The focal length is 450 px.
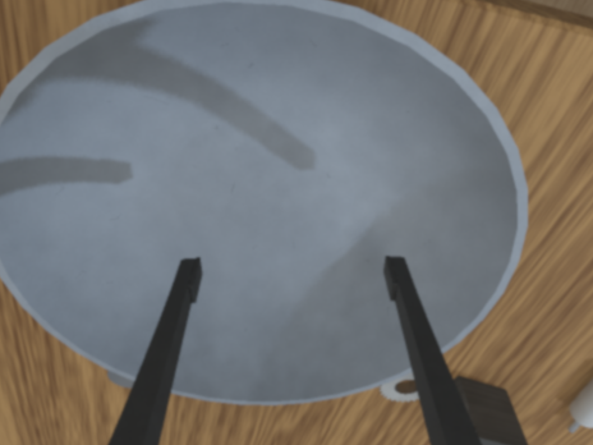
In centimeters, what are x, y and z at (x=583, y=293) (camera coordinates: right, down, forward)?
(14.1, 3.4, 22.4)

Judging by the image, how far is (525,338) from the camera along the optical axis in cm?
24.7

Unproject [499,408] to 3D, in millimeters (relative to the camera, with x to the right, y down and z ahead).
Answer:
(116, 106, 264)

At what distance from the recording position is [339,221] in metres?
0.189

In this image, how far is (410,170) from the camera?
6.45 inches

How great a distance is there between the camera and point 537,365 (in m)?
0.263

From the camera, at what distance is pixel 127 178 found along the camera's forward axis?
17.0 centimetres

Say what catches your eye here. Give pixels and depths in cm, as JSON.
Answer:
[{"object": "block", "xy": [493, 421], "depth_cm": 25.5}, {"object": "bowl", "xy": [252, 187], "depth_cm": 17.7}]

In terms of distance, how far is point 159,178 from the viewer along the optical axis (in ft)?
0.570

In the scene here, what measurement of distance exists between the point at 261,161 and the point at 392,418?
21.3 cm

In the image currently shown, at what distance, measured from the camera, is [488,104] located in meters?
0.114

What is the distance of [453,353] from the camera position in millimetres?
255
